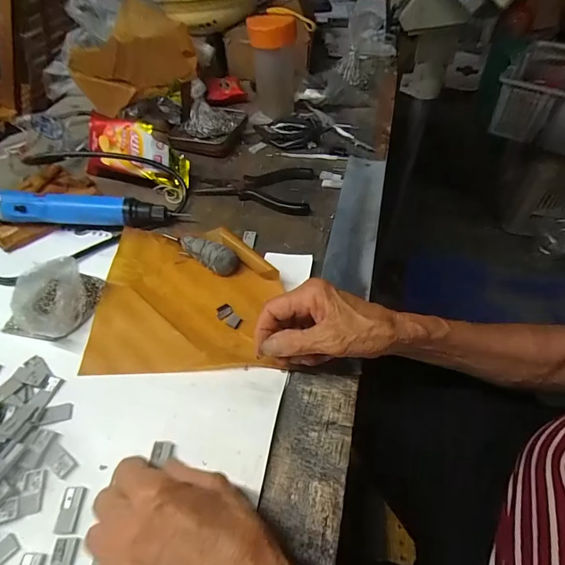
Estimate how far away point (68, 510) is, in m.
0.256
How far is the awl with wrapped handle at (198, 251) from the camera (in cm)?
40.0
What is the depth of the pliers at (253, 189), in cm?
49.2
